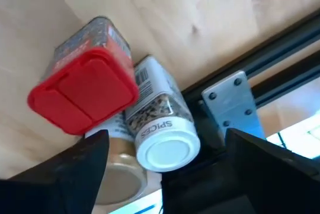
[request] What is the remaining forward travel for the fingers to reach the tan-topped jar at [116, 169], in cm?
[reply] 1.4 centimeters.
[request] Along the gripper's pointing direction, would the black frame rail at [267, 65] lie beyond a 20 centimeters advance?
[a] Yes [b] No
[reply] [b]
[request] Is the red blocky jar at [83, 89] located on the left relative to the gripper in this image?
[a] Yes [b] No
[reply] [a]
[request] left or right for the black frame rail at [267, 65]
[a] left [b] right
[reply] [b]
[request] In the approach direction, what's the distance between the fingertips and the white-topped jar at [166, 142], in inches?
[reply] 0.6 inches.
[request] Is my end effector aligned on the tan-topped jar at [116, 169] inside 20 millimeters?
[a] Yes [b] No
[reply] [b]
